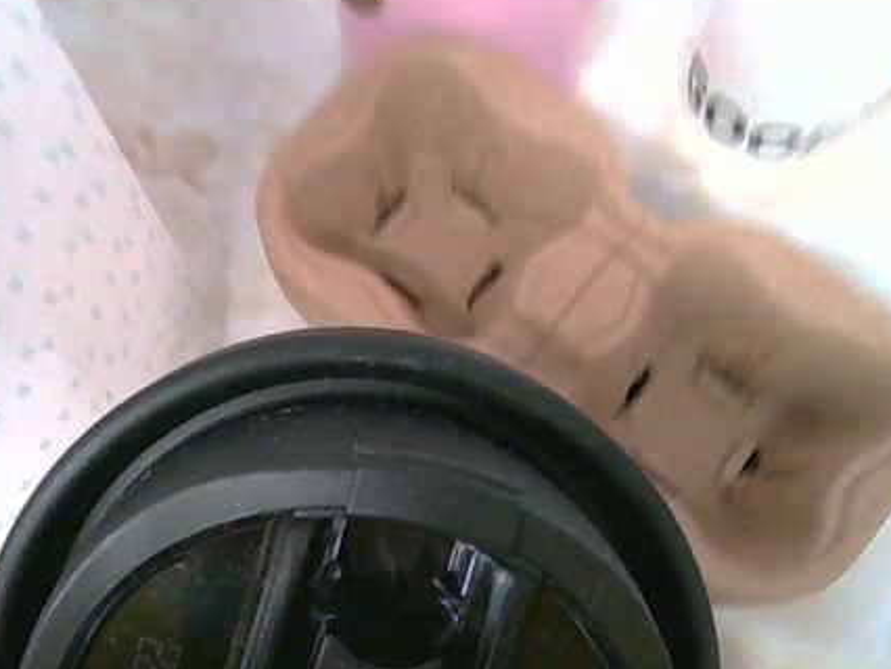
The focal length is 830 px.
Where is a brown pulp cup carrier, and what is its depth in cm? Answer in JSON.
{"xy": [450, 201], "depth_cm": 29.7}
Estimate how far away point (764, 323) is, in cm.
25.2
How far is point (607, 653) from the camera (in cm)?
7.8
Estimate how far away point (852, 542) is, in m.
0.226
